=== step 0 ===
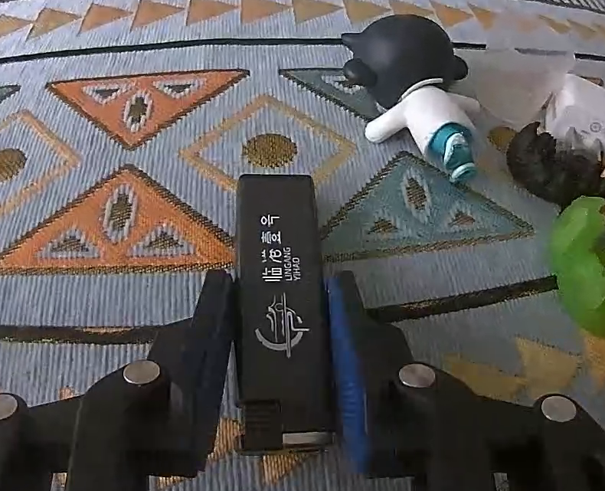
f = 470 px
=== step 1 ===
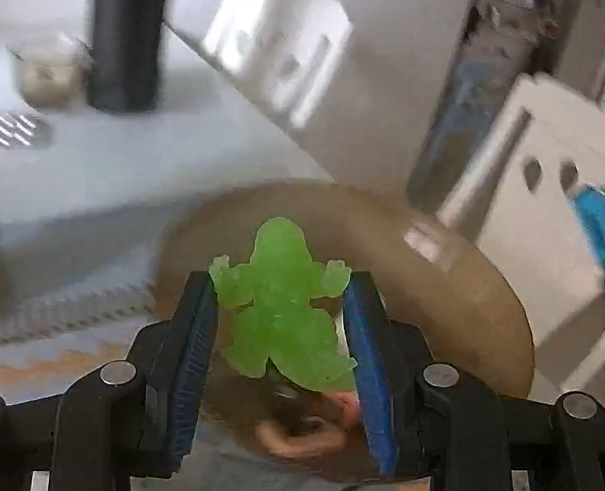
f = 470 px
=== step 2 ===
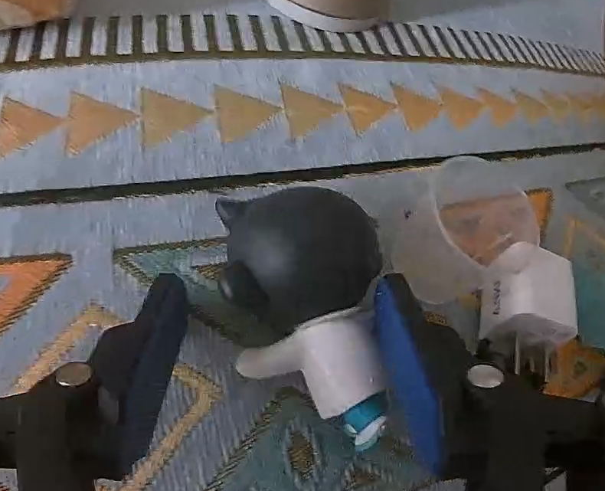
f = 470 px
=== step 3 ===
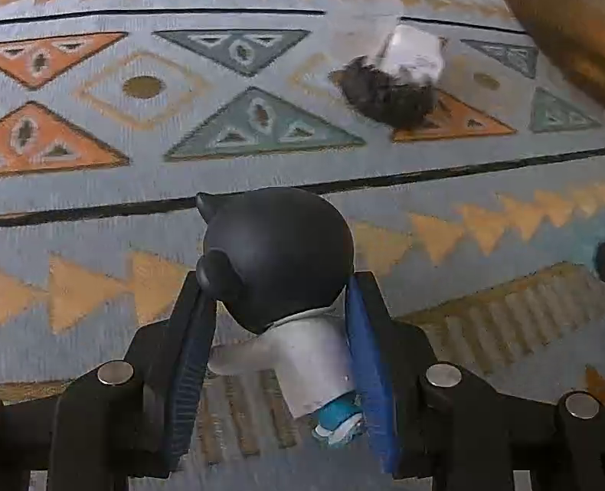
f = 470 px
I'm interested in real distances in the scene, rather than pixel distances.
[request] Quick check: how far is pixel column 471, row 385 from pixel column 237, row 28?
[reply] 21.3 cm
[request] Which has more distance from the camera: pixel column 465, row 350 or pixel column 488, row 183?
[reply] pixel column 488, row 183
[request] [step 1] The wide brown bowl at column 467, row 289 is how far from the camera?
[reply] 38.2 cm
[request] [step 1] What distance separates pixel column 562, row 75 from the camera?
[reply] 438.1 cm
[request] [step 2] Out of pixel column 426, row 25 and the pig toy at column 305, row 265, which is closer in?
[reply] the pig toy at column 305, row 265
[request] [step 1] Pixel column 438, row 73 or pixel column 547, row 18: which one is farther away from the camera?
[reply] pixel column 547, row 18
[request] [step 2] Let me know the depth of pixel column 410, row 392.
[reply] 9.0 cm
